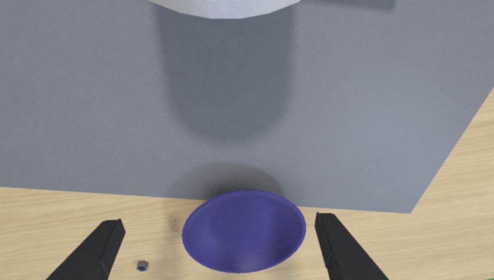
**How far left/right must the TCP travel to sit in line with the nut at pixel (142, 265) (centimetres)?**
left: 8.4 cm

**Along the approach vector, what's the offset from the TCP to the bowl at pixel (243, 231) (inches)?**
3.7 in

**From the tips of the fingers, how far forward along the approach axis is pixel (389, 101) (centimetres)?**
10.3 cm

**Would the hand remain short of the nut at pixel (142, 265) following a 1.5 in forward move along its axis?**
yes

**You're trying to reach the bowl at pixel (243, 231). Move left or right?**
right

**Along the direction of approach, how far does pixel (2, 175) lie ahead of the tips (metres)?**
0.088 m

